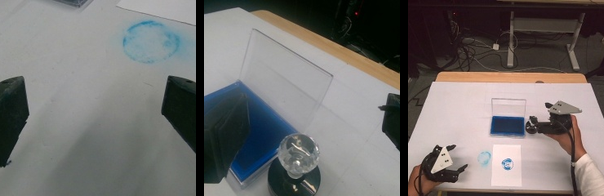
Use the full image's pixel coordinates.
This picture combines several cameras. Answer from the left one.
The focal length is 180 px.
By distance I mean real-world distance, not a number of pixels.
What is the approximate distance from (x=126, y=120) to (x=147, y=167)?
1.29 inches

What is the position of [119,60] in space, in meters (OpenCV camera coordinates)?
(0.018, -0.031, 0.151)

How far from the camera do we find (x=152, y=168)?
4.21 inches

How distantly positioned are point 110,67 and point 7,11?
175 mm

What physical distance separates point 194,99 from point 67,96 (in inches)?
3.63

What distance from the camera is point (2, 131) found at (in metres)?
0.072

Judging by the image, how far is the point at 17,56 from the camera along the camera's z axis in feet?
0.583

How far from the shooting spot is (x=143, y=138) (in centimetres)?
11.7

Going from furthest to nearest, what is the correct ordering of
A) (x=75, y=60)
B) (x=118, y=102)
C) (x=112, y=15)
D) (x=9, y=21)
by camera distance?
(x=9, y=21)
(x=112, y=15)
(x=75, y=60)
(x=118, y=102)

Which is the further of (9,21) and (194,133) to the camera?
(9,21)

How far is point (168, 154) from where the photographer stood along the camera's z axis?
0.359 feet

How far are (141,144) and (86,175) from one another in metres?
0.040

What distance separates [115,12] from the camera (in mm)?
182

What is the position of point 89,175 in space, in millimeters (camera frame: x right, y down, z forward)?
(-6, 49, 111)

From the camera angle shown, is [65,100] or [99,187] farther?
[65,100]

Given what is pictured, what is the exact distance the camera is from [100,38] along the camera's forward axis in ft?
0.549

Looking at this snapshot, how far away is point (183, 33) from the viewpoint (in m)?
0.152

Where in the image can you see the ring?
(151,40)
